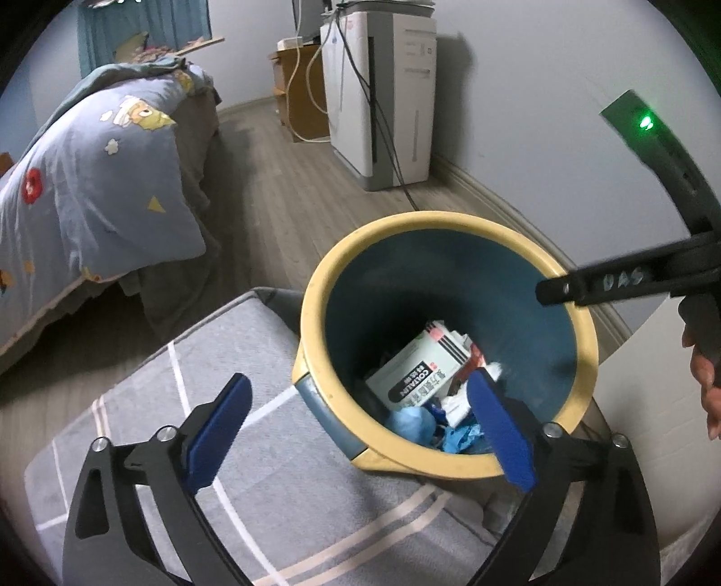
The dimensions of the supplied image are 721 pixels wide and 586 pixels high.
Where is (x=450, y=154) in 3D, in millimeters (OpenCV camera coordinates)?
(290, -460, 772)

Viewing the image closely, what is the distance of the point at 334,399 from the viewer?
0.16 m

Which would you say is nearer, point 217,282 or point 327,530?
point 327,530

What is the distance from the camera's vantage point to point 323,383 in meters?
0.17

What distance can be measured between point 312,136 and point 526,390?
136.1 cm

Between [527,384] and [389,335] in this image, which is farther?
[389,335]

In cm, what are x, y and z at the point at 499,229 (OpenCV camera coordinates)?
(15.0, -7.4, 26.7)

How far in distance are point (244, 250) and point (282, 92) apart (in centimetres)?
97.3

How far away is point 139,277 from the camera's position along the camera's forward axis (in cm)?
41.3

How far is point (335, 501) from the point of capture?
14.8 centimetres

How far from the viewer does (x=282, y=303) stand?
0.32 meters

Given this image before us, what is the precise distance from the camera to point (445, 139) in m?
0.76

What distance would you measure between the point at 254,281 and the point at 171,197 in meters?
0.28

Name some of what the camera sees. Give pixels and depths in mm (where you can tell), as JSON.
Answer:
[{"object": "white box", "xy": [416, 372], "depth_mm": 333}, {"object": "blue patterned quilt", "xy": [82, 189]}, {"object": "yellow-rimmed teal trash bin", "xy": [582, 315], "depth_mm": 192}, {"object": "white crumpled tissue", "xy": [456, 400], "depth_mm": 326}, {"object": "blue face mask", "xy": [412, 420], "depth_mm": 272}]

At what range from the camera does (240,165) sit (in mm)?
1062

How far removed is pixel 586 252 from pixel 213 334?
678 millimetres

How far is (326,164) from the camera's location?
97.9 centimetres

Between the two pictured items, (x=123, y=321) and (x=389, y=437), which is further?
(x=123, y=321)
